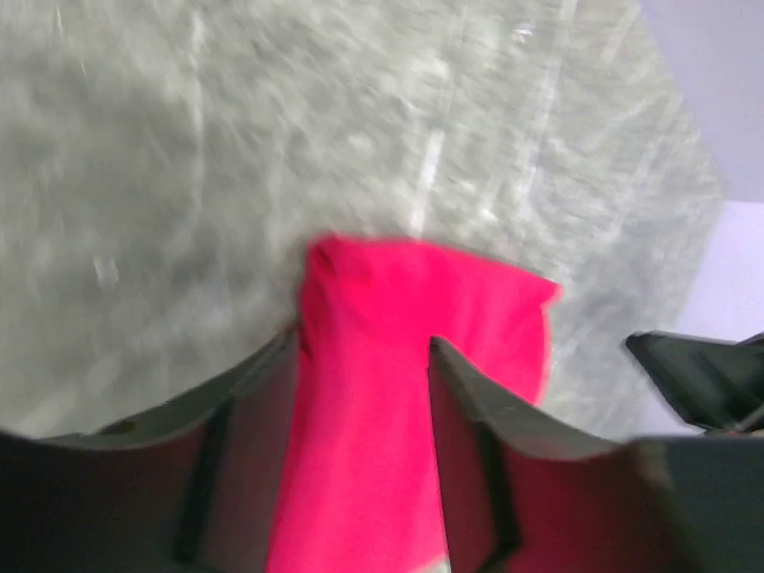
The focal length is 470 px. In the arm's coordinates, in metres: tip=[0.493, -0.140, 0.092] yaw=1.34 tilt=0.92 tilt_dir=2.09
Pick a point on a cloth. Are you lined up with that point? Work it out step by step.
Cloth: at (359, 496)
Where the gripper would land, going straight down: (249, 292)
Gap right in the image ≈ 0.045 m
Gap up in the image ≈ -0.121 m
Image right, in the arm's axes = (cos(yaw), sin(yaw)) = (cos(1.34), sin(1.34)) = (0.229, 0.973)
Image up, in the arm's axes = (-sin(yaw), cos(yaw)) = (-0.973, 0.229)
Move = gap right · image right + gap up · image up = 0.045 · (0.229, 0.973) + (-0.121) · (-0.973, 0.229) = (0.128, 0.016) m
New position = tip + move = (0.493, -0.140) + (0.128, 0.016) = (0.621, -0.124) m
Length of the move = √(0.128² + 0.016²) = 0.129 m
Lined up (within 0.02 m)? 0.129 ≥ 0.02, so no
